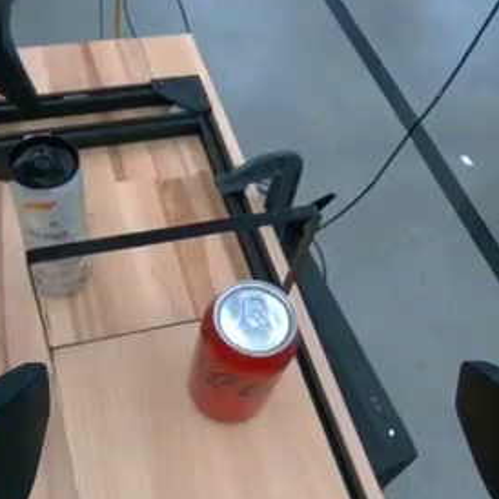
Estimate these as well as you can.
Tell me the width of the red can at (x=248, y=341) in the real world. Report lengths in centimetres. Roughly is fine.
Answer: 6 centimetres
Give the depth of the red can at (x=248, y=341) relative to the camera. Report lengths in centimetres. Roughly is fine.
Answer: 37 centimetres
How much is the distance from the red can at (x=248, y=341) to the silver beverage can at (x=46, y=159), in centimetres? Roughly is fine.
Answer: 21 centimetres
